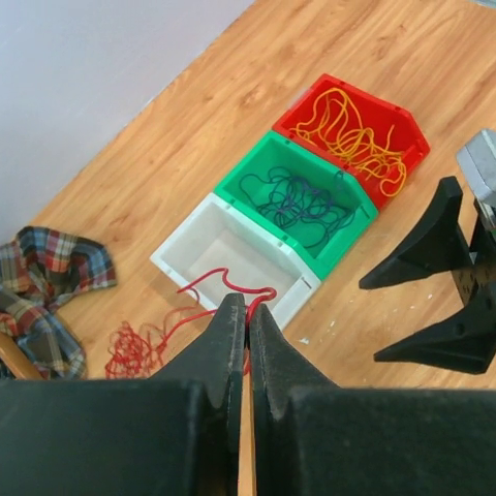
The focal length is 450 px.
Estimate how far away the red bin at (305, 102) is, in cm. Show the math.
Physical size ≈ 18.3 cm
Edge pixels: (304, 93), (410, 172)
Size in pixels = √((410 − 304)² + (172 − 93)²) = 132 px
Distance from the camera = focal length × physical size / size in pixels = 450 × 18.3 / 132 = 62.4 cm
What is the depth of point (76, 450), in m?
0.031
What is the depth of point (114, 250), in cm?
68.0
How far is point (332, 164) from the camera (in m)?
0.570
